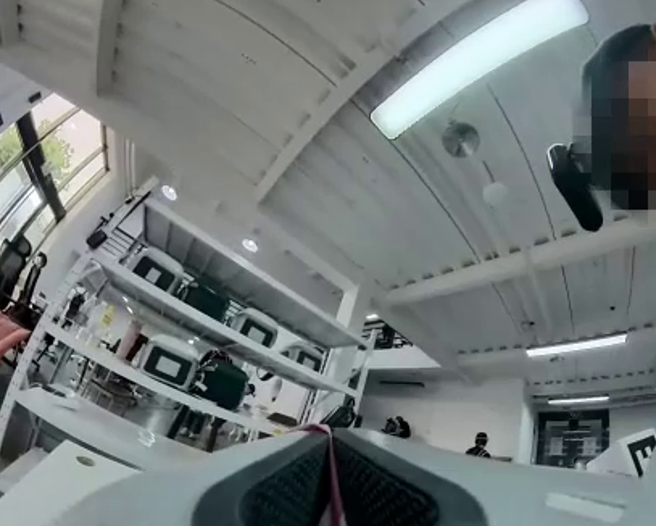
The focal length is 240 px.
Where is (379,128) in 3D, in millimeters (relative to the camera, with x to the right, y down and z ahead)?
(287, -775, 1337)

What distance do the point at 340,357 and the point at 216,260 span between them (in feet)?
4.822

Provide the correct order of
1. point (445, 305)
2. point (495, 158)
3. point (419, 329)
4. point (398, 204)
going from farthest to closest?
point (419, 329) → point (445, 305) → point (398, 204) → point (495, 158)

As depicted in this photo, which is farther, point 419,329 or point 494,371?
point 494,371

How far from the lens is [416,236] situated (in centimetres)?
233.6

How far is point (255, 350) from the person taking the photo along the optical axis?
1.356 meters

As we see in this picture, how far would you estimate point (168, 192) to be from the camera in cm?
568.8

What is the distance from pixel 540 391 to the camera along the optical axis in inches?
145.31

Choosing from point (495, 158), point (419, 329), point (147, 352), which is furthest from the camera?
point (419, 329)

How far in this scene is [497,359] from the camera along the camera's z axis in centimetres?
328.9

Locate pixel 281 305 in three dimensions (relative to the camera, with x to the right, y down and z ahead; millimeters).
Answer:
(-362, 323, 1835)

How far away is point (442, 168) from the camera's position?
1.750 m

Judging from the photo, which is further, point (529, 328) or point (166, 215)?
point (529, 328)

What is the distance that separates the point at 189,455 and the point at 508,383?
536.3 centimetres

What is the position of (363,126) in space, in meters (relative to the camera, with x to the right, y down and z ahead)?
(0.253, -1.001, 1.718)

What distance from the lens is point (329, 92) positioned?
1.581 m

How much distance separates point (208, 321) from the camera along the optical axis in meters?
1.237

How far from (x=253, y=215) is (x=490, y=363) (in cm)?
424.4

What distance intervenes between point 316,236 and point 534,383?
17.444 ft

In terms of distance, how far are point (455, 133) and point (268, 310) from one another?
1.823 meters

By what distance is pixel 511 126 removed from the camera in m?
1.336

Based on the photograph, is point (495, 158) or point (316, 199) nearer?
point (495, 158)

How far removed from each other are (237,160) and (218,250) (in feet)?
3.986
